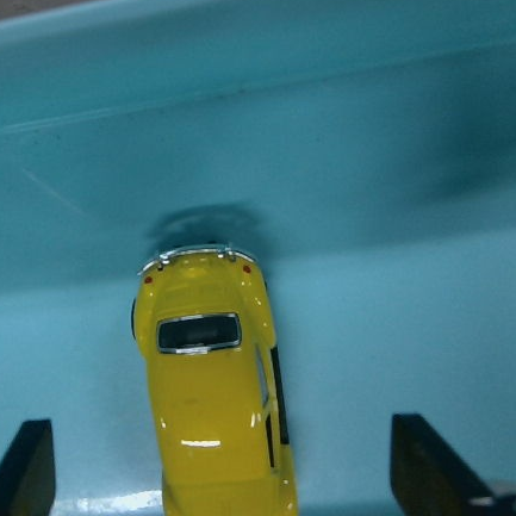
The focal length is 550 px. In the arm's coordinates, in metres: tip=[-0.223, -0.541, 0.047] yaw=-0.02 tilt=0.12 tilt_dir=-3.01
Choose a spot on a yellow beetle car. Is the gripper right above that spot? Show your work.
Yellow beetle car: at (203, 319)
Spot straight below the gripper: (219, 415)
Error right in the picture ~ -0.005 m
Error up in the picture ~ 0.029 m
Picture right, in the arm's axes = (cos(yaw), sin(yaw)) = (cos(-0.02), sin(-0.02)) = (1.000, -0.020)
Picture up, in the arm's axes = (-sin(yaw), cos(yaw)) = (0.020, 1.000)
Move = error right * picture right + error up * picture up = -0.005 * (1.000, -0.020) + 0.029 * (0.020, 1.000) = (-0.004, 0.029) m
New position = tip + move = (-0.223, -0.541) + (-0.004, 0.029) = (-0.227, -0.512) m
Distance to move = sqrt((-0.004)**2 + 0.029**2) = 0.029 m
Lined up (within 0.02 m)? 0.029 >= 0.02, so no
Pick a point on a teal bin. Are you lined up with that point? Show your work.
Teal bin: at (337, 111)
Spot straight below the gripper: (219, 415)
Error right in the picture ~ 0.039 m
Error up in the picture ~ 0.092 m
Picture right, in the arm's axes = (cos(yaw), sin(yaw)) = (cos(-0.02), sin(-0.02)) = (1.000, -0.020)
Picture up, in the arm's axes = (-sin(yaw), cos(yaw)) = (0.020, 1.000)
Move = error right * picture right + error up * picture up = 0.039 * (1.000, -0.020) + 0.092 * (0.020, 1.000) = (0.041, 0.091) m
New position = tip + move = (-0.223, -0.541) + (0.041, 0.091) = (-0.182, -0.450) m
Distance to move = sqrt(0.041**2 + 0.091**2) = 0.100 m
Lined up (within 0.02 m)? 0.100 >= 0.02, so no
